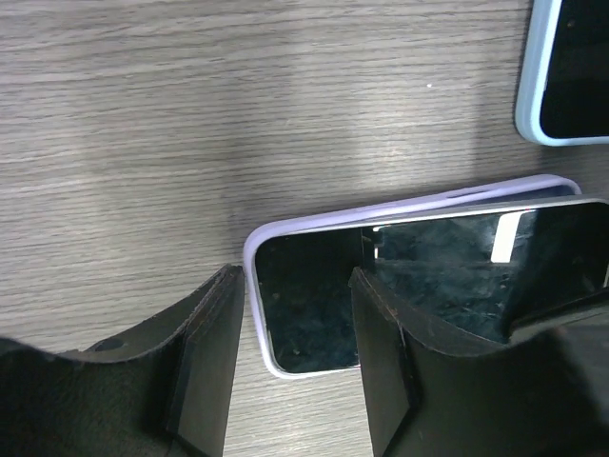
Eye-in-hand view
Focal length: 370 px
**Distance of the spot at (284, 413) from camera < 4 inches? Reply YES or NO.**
NO

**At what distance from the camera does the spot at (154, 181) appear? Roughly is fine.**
14 centimeters

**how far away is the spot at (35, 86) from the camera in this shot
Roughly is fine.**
12 centimeters

